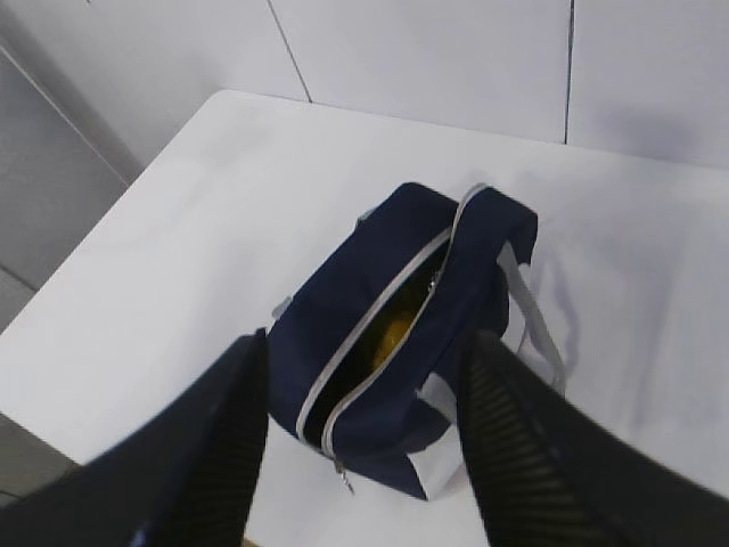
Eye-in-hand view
In this picture, how far from the camera is the point at 525,409? 3.4 inches
Estimate the real-world distance between the point at 8,258 and the point at 281,59. 37.6 inches
Next: the point at 367,107 or the point at 388,368, which is closer to the camera? The point at 388,368
